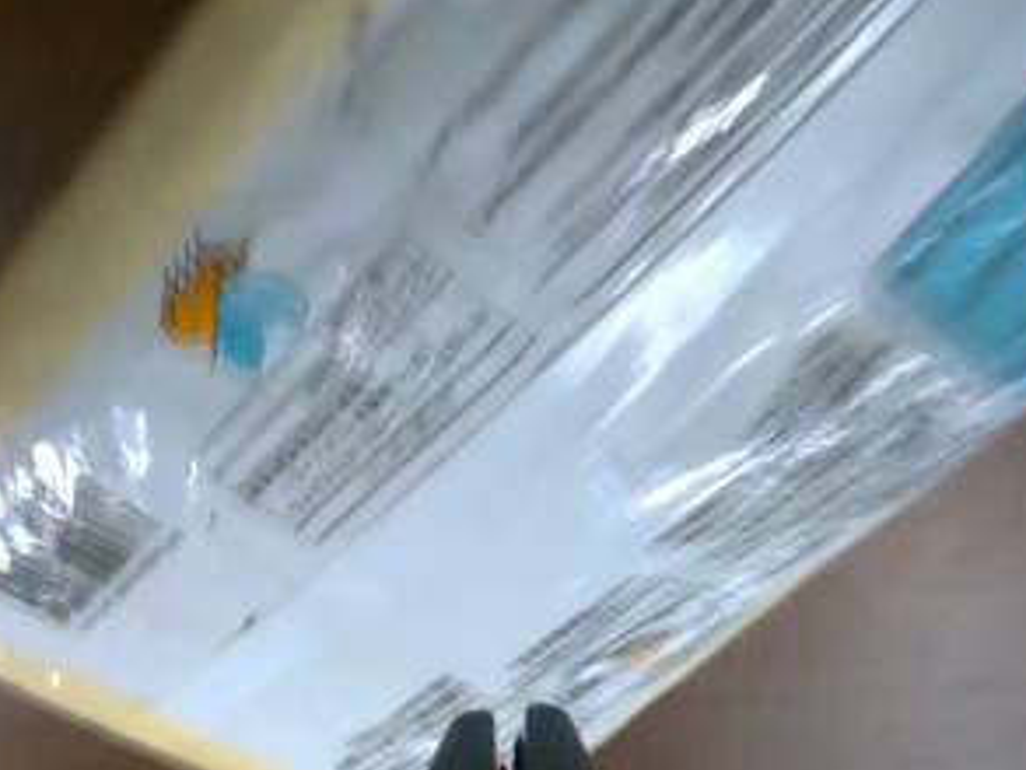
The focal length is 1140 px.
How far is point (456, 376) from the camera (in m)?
0.165
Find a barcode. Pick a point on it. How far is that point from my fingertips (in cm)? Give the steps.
Where the fingertips would meet: at (509, 767), depth ≈ 9.5 cm
Barcode: at (103, 540), depth ≈ 18.0 cm
Ahead = object depth - fingertip depth = 18.0 - 9.5 = 8.5 cm
Right of the fingertips ≈ -6.5 cm
Down from the fingertips ≈ -0.6 cm
Distance = √(ahead² + right² + down²) = √(8.5² + (-6.5)² + (-0.6)²) = 10.7 cm
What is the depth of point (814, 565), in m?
0.198
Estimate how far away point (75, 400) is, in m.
0.167
